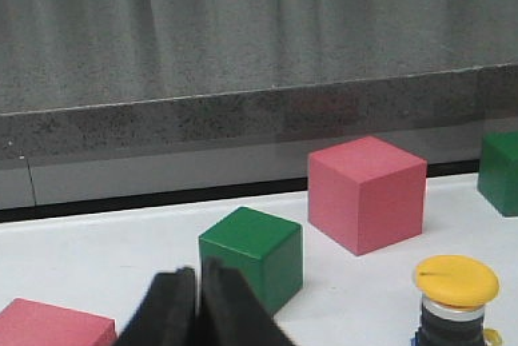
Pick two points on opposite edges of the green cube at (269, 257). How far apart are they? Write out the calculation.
Physical size ≈ 6.8 cm
Endpoints: (220, 220), (302, 282)
Size in the image = sqrt((302 - 220)^2 + (282 - 220)^2) = 103 px
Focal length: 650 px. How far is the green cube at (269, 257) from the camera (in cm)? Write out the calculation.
Distance from the camera = focal length * physical size / size in the image = 650 * 6.8 / 103 = 42.9 cm
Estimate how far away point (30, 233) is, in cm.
53.8
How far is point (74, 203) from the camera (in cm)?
57.0
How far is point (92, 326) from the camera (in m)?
0.325
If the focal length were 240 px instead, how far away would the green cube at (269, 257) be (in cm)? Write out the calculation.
Distance from the camera = focal length * physical size / size in the image = 240 * 6.8 / 103 = 15.8 cm
